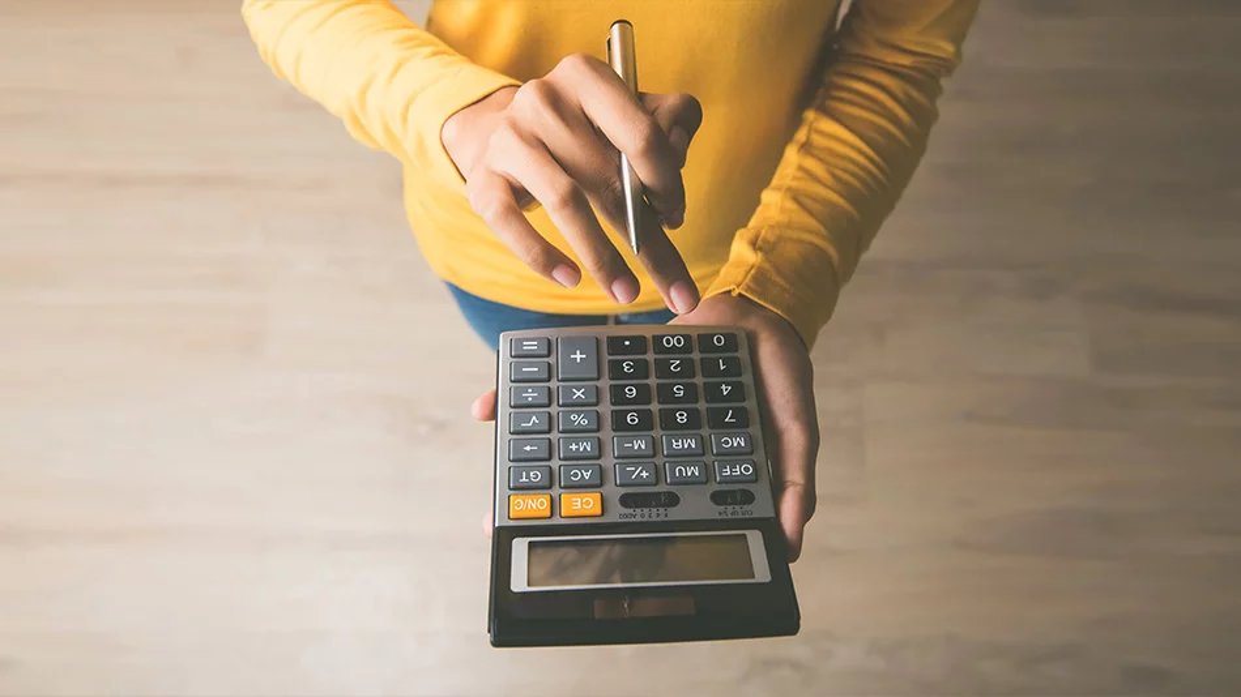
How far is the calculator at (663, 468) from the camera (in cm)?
43.7
